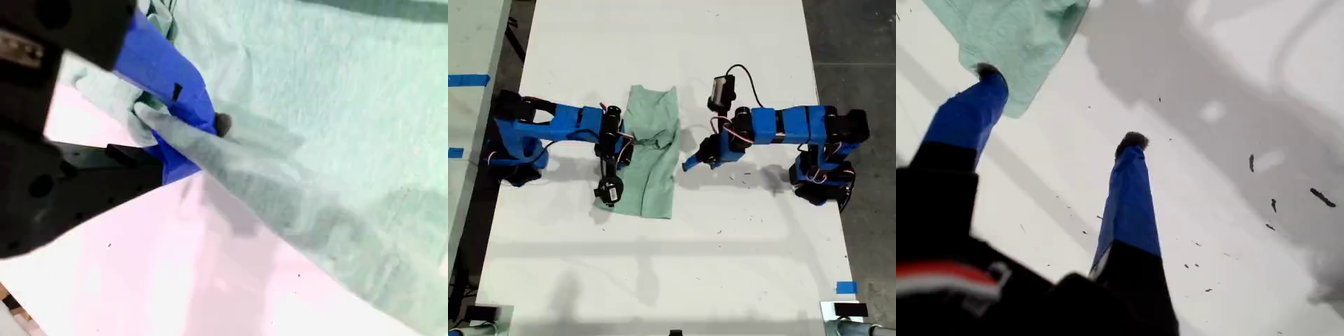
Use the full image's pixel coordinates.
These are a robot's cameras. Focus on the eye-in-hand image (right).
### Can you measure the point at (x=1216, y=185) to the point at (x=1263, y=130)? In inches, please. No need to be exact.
Roughly 2 in.

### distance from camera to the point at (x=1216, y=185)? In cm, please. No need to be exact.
Roughly 20 cm.

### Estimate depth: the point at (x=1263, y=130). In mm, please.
Roughly 170 mm.

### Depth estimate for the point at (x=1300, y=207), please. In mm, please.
Roughly 182 mm.

